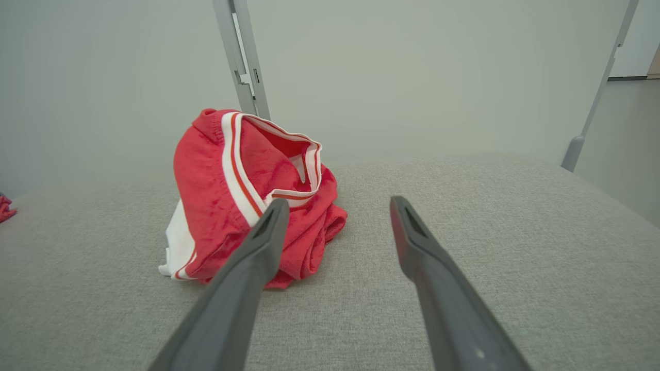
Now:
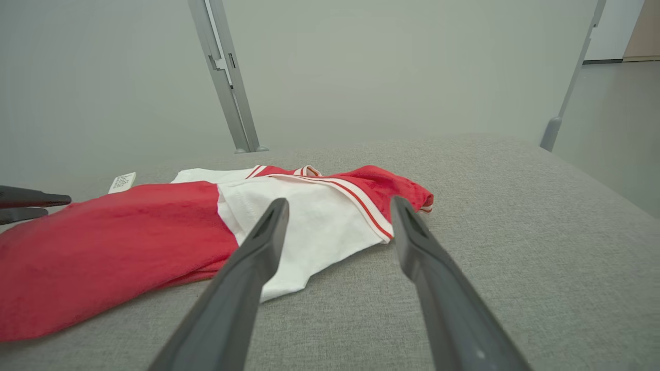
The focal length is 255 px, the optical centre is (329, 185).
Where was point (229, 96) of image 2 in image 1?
[251, 106]
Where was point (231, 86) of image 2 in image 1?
[253, 97]
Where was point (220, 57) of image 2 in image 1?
[245, 73]
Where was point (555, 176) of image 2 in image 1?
[581, 201]
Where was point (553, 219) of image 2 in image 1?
[580, 245]
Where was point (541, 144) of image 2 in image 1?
[562, 164]
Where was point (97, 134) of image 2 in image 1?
[125, 142]
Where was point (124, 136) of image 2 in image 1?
[150, 144]
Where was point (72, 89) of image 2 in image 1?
[104, 98]
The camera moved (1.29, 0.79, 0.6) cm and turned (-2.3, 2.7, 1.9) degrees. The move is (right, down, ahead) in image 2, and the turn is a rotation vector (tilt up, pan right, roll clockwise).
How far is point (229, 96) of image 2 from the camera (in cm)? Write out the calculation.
Match in image 1: (251, 106)
Lens distortion: small
With the camera's turn undone = (251, 106) rotated by (2.3, -2.7, -1.9) degrees = (234, 96)
Disparity in x = 234 - 229 = 5 px, too small to triangulate
Estimated depth ~ 69.6 cm
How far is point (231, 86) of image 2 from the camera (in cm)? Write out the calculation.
Match in image 1: (253, 97)
Lens distortion: small
With the camera's turn undone = (253, 97) rotated by (2.3, -2.7, -1.9) degrees = (235, 87)
Disparity in x = 235 - 231 = 4 px, too small to triangulate
Estimated depth ~ 68.6 cm
